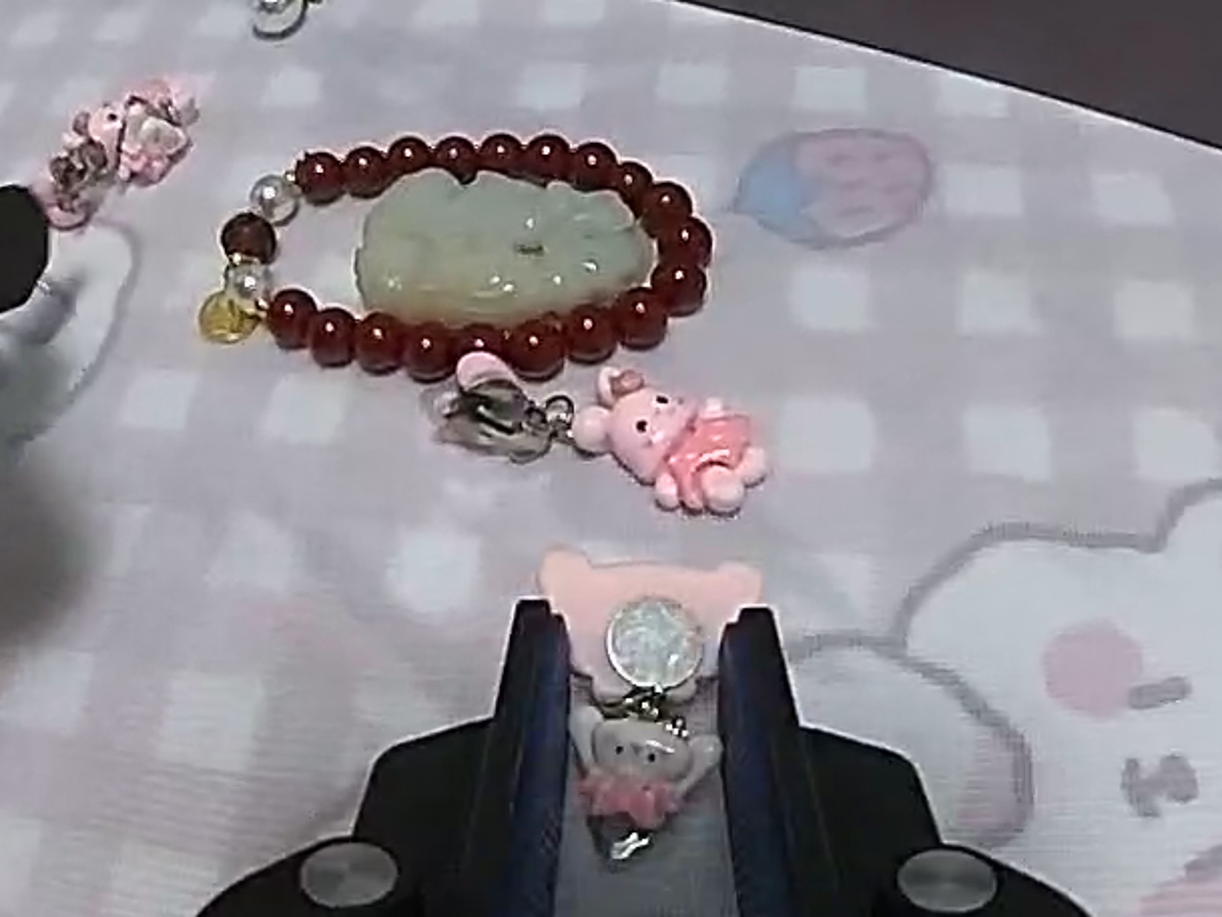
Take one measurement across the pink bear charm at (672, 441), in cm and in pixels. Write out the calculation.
Physical size: about 2.4 cm
Endpoints: (599, 396), (749, 489)
Size in pixels = sqrt((749 - 599)^2 + (489 - 396)^2) = 176 px
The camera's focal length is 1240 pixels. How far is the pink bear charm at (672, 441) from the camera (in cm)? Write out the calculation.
Distance from the camera = focal length * physical size / size in pixels = 1240 * 2.4 / 176 = 16.9 cm
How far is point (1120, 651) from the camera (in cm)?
13.8
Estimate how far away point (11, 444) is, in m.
0.171
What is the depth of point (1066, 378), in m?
0.165
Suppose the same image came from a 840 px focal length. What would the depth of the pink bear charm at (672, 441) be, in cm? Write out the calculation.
Distance from the camera = focal length * physical size / size in pixels = 840 * 2.4 / 176 = 11.5 cm
